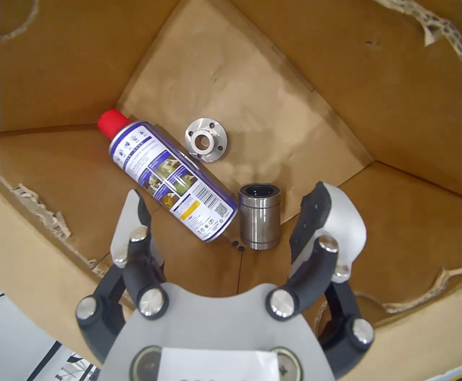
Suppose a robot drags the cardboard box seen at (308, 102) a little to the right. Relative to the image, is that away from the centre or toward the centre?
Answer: away from the centre
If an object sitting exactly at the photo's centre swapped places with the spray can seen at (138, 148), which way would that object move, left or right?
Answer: left
